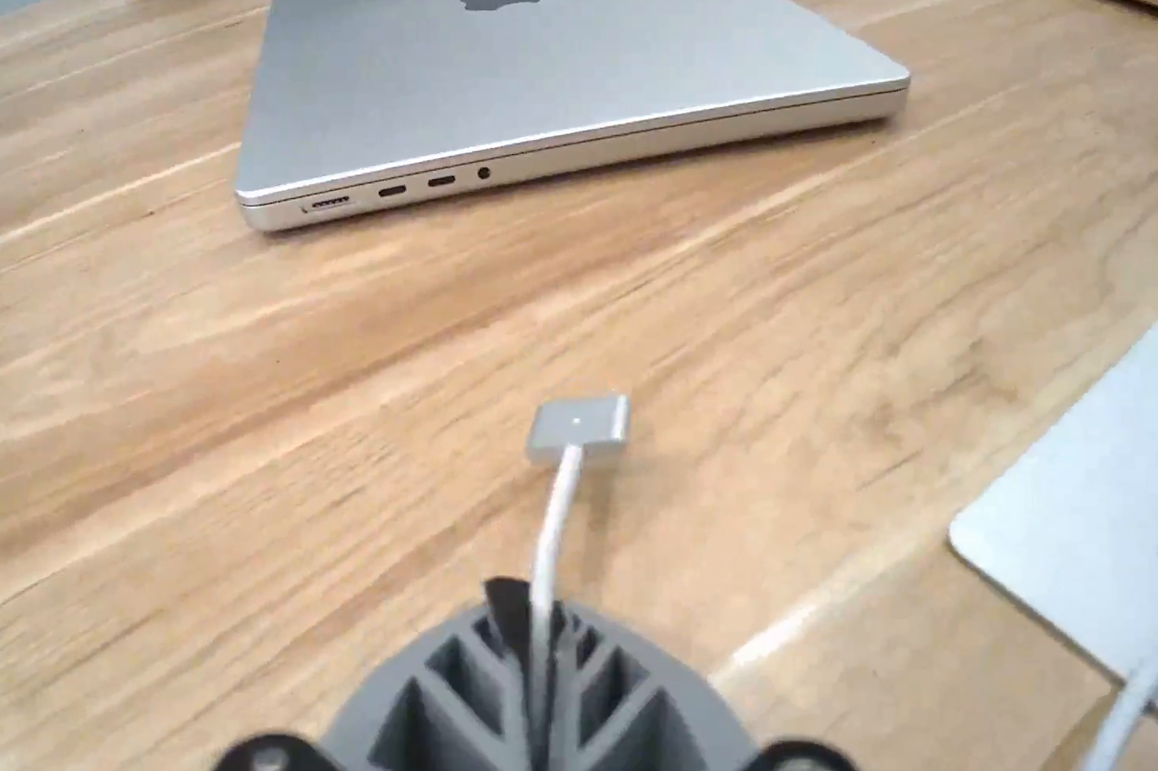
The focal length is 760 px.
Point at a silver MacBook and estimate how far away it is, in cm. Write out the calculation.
Position in the image: (498, 57)
Endpoints: (250, 105), (794, 3)
Size in the image = sqrt((794 - 250)^2 + (105 - 3)^2) = 553 px
Actual size ≈ 21.6 cm
Depth = focal length * actual size / size in the image = 760 * 21.6 / 553 = 29.7 cm
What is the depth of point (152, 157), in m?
0.29
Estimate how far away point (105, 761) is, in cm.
11.5
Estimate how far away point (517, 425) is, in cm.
16.2
